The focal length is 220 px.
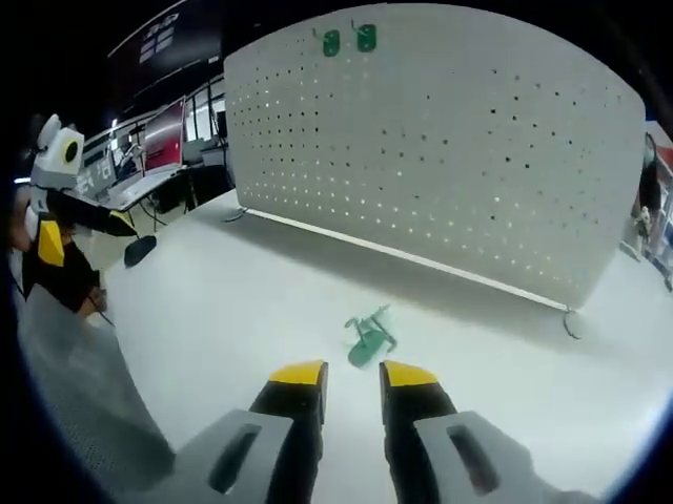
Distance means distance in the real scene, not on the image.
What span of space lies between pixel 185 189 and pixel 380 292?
2.749ft

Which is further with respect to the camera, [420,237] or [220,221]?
[220,221]

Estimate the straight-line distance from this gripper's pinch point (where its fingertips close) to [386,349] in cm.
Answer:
9.4

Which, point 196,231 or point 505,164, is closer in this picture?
point 505,164

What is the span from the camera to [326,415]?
154mm

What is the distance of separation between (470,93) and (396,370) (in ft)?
0.88

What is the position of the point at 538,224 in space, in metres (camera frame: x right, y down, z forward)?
(0.235, -0.042, 0.202)

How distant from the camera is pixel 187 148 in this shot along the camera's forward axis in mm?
2916

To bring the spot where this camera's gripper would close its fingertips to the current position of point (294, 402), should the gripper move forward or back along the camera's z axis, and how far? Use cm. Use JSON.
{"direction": "back", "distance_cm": 6.3}

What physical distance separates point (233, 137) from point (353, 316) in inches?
16.42

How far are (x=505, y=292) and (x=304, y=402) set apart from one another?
31.7cm

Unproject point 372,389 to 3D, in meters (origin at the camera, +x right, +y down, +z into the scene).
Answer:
(0.020, 0.118, 0.175)

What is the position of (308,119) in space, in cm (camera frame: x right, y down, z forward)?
(-6.2, -20.5, 27.8)

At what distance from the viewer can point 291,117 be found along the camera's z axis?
287 mm

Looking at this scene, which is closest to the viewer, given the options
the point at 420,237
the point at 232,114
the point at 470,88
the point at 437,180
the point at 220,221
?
the point at 470,88

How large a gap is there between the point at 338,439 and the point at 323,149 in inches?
13.68

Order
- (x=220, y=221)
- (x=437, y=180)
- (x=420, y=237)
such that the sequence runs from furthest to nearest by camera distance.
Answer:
(x=220, y=221)
(x=420, y=237)
(x=437, y=180)

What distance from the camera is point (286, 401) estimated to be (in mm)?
65

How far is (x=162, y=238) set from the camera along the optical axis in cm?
38.8

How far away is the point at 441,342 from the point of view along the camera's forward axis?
0.698 feet

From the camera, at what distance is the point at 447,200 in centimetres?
25.5

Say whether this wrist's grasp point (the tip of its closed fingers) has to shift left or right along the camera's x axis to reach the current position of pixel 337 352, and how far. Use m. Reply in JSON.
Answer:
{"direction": "left", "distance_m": 0.025}

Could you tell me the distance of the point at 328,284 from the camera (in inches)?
11.34

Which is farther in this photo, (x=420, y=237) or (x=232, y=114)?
(x=232, y=114)

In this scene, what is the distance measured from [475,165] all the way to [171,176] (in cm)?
74.6

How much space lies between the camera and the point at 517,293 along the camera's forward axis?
261mm

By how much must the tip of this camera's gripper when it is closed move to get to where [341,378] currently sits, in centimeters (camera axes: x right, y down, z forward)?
(-2.0, 5.6, 5.6)
